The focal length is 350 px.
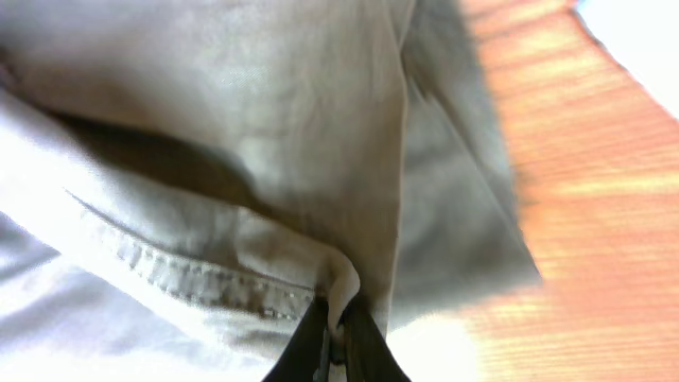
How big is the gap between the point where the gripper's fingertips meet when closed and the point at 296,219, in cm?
5.5

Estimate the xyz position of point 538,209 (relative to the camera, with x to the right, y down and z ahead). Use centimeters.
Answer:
(8.9, 0.9, 15.0)

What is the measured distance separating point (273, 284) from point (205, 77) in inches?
3.53

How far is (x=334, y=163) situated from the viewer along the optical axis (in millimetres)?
136

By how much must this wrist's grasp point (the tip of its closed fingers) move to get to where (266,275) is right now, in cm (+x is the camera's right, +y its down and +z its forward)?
(-3.0, 0.2, 5.2)

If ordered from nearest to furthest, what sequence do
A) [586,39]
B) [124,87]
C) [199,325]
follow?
[586,39], [124,87], [199,325]

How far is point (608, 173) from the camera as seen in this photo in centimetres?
13.9

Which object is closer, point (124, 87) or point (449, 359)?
point (124, 87)

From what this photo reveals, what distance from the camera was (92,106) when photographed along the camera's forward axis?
15.0 cm

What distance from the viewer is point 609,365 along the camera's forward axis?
17.6 cm

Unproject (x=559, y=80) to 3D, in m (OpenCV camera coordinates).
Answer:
(0.084, -0.041, 0.128)

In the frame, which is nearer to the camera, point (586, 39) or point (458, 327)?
point (586, 39)

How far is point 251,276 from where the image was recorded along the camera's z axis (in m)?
0.150

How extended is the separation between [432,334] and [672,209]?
118mm

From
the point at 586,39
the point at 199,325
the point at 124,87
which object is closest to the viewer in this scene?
the point at 586,39

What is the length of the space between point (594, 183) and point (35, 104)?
0.247 m

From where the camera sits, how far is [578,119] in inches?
5.22

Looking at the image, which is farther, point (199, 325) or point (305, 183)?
point (199, 325)

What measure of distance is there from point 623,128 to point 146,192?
198mm

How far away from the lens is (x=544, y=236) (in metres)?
0.154

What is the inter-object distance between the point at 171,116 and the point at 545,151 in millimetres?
156

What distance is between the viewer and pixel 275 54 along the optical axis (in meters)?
0.129

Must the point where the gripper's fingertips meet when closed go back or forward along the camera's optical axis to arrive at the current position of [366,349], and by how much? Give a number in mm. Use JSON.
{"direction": "back", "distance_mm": 31}

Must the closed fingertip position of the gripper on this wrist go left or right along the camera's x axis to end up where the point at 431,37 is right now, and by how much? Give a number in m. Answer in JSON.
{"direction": "right", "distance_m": 0.035}

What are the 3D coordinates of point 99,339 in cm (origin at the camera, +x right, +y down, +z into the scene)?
(-14.0, 8.8, 20.1)

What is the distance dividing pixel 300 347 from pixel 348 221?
76 millimetres

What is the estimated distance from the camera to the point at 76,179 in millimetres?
156
